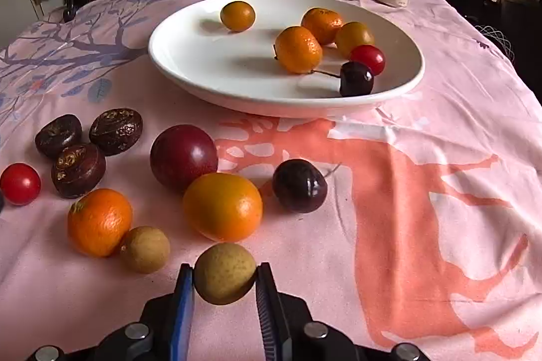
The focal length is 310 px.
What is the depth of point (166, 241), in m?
0.149
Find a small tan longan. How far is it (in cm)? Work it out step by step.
Position in the image: (224, 273)
Opposite edges: (208, 248), (240, 298)
Apparent span = sqrt((240 - 208)^2 + (298 - 248)^2) = 59 px
True span ≈ 2.3 cm
Depth = focal length * true span / apparent span = 310 * 2.3 / 59 = 12.1 cm
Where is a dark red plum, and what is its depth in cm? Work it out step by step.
Position in the image: (183, 156)
Opposite edges: (153, 175), (210, 137)
Apparent span = sqrt((210 - 153)^2 + (175 - 137)^2) = 69 px
True span ≈ 3.9 cm
Depth = focal length * true span / apparent span = 310 * 3.9 / 69 = 17.5 cm
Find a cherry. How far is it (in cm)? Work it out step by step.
Position in the image: (300, 186)
Opposite edges: (287, 160), (312, 211)
Apparent span = sqrt((312 - 287)^2 + (211 - 160)^2) = 57 px
True span ≈ 3.0 cm
Depth = focal length * true span / apparent span = 310 * 3.0 / 57 = 16.3 cm
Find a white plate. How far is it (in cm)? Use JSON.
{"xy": [202, 70], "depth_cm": 25.6}
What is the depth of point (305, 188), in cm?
15.2
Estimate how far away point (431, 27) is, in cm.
31.7
